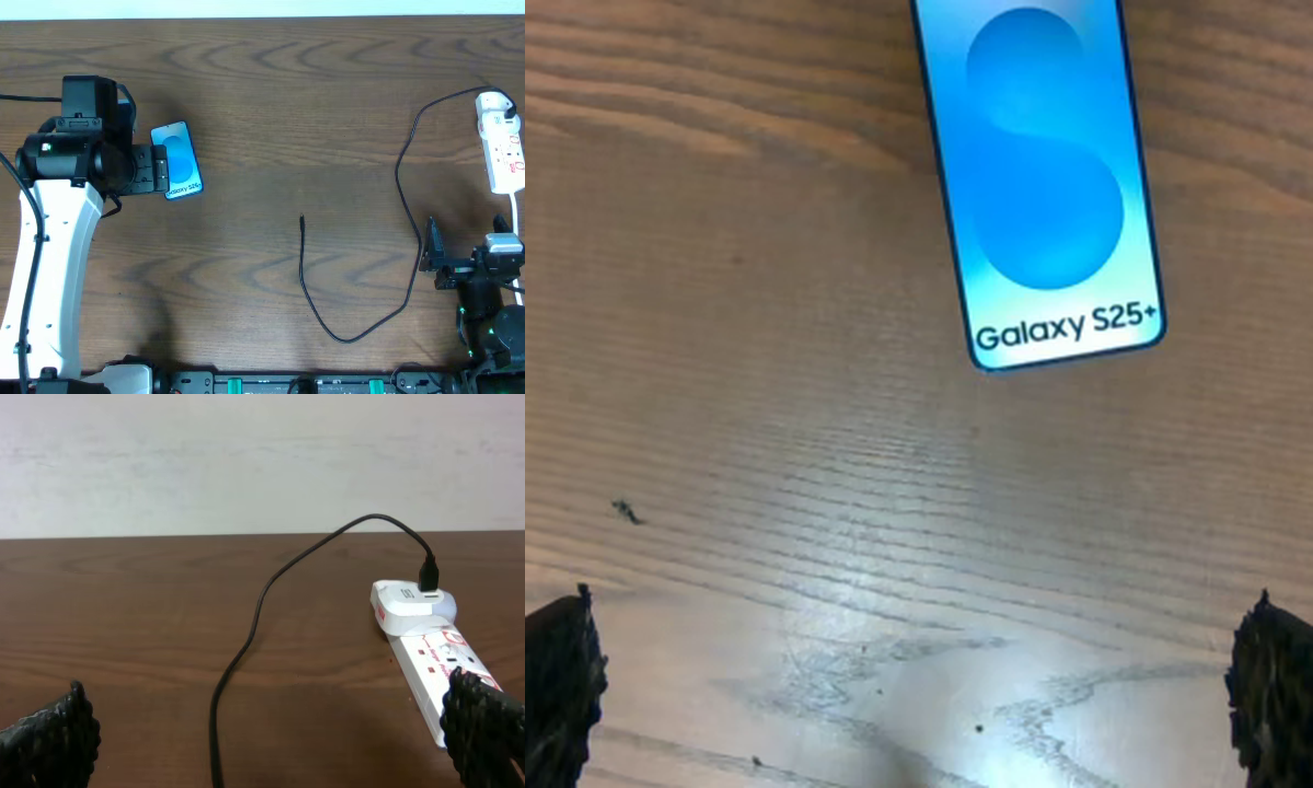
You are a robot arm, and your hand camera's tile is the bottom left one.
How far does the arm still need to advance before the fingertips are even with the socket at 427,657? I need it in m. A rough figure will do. Something like 0.19m.
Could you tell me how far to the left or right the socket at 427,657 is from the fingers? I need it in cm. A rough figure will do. Probably 15cm to the right.
